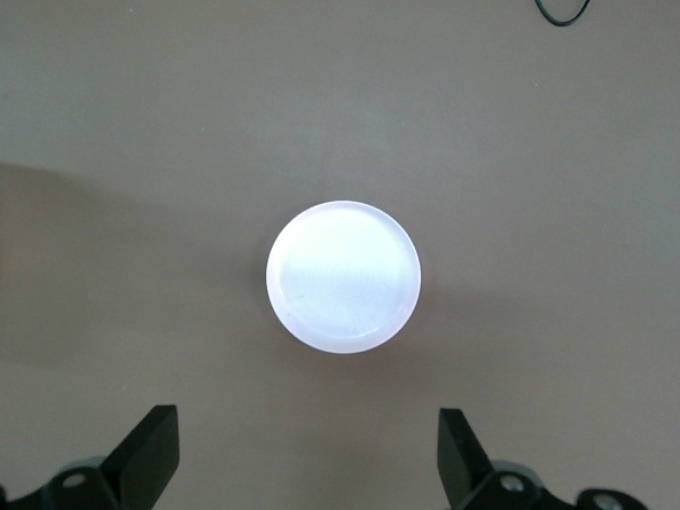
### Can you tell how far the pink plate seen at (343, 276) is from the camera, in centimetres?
Approximately 54.7 cm.

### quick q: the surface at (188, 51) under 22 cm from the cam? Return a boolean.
False

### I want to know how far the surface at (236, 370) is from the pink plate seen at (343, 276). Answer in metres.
Estimated: 0.186 m.

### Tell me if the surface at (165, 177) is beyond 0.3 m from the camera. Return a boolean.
True

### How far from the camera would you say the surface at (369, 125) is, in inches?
Looks like 21.1 in.

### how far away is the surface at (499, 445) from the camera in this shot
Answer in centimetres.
56.2 cm, roughly.

